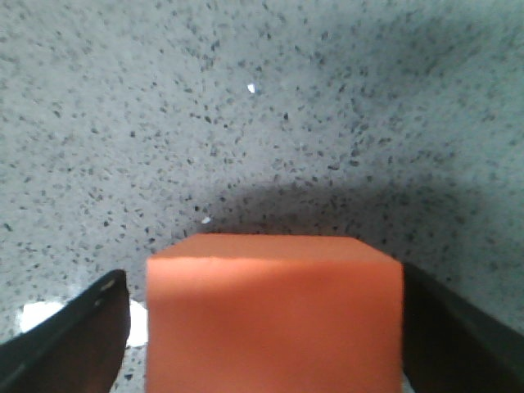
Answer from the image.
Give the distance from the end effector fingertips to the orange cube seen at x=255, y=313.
Distance is 2.4 centimetres.

